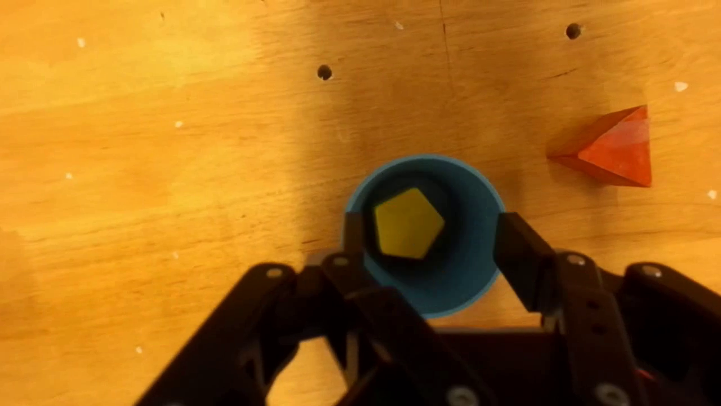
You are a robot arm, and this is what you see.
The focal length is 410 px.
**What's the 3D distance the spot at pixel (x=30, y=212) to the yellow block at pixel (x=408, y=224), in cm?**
27.3

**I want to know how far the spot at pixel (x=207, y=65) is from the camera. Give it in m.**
0.285

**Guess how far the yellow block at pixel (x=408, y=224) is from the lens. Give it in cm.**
23.7

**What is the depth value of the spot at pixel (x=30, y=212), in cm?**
29.9

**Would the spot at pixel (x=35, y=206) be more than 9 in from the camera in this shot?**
Yes.

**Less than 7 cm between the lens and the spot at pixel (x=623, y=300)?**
No.

